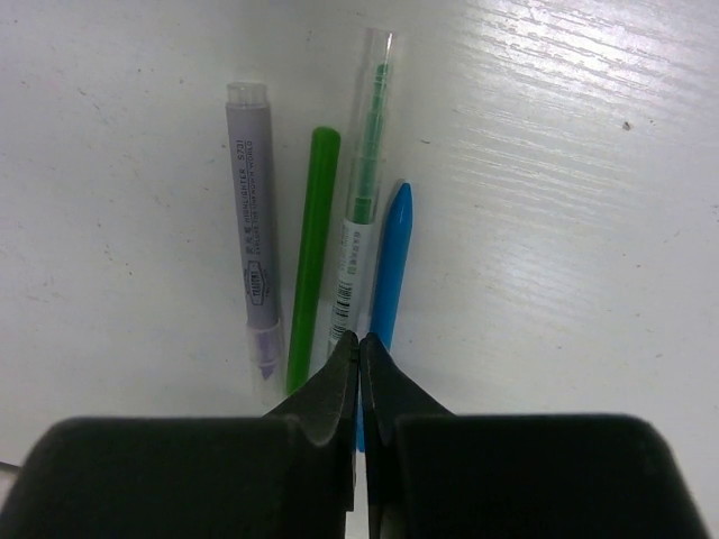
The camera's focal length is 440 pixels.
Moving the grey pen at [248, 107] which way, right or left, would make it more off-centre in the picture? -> Left
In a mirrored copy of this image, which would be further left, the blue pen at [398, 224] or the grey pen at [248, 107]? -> The blue pen
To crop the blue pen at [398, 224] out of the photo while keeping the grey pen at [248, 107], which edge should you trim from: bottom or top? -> Bottom
